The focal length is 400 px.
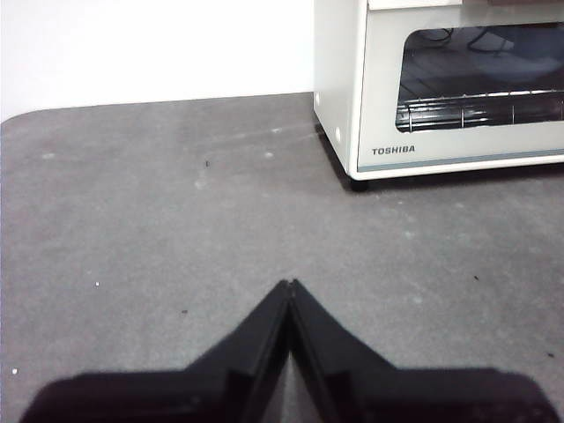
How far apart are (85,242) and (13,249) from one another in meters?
0.06

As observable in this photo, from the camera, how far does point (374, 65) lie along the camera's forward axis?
33.2 centimetres

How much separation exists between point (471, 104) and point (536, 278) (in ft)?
0.53

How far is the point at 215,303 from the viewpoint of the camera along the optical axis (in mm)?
292

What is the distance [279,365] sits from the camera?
0.10 meters

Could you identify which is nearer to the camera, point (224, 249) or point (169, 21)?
point (224, 249)

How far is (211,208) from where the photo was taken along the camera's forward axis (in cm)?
40.2

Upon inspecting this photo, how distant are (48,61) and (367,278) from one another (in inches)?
25.11

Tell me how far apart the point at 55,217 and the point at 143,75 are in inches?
14.56

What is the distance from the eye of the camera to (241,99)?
2.297 feet

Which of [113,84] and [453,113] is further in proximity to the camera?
[113,84]

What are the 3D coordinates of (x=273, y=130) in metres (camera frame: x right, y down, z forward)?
(-0.021, -0.116, 0.571)

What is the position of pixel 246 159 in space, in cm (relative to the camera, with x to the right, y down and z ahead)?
(-5.2, -6.6, 49.6)

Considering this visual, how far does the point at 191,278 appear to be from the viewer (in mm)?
316

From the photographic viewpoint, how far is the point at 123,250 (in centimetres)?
34.9

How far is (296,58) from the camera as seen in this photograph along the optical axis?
696mm

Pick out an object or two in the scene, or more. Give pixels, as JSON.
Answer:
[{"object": "oven", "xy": [441, 83]}]

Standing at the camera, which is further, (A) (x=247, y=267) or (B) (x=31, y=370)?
(A) (x=247, y=267)
